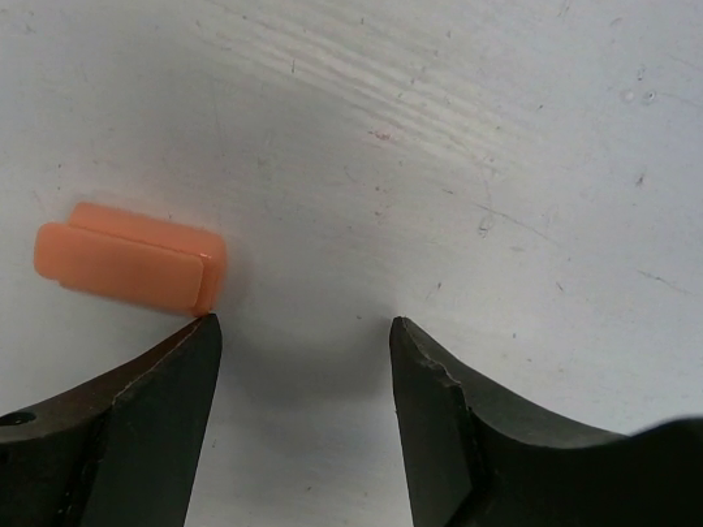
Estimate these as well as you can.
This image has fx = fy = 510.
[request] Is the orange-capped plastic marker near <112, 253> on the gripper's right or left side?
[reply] Left
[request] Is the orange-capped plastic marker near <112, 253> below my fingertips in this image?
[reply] No
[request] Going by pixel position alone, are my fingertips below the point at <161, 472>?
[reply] No
